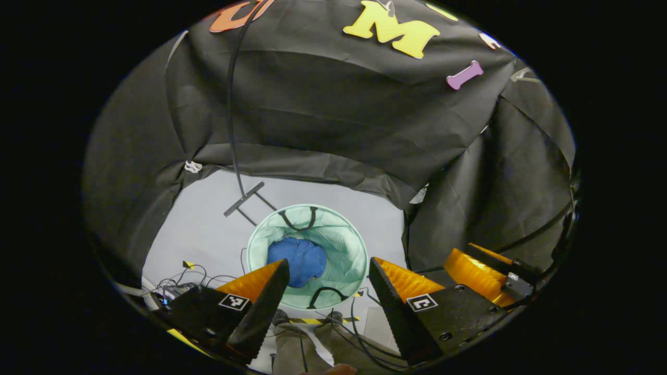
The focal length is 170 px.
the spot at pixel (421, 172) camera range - 0.85 meters.
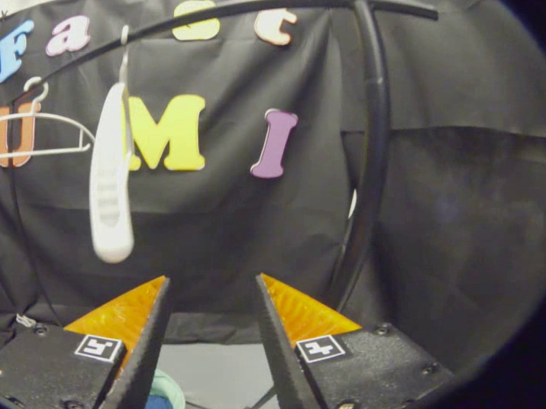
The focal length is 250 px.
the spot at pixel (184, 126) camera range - 0.72 meters.
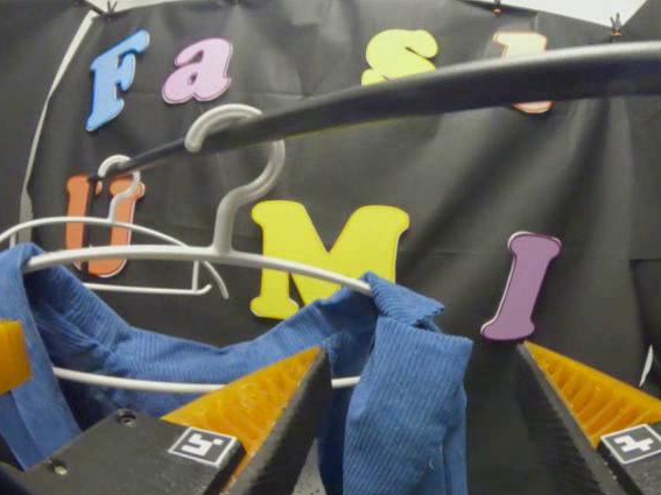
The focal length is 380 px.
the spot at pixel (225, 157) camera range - 0.79 meters.
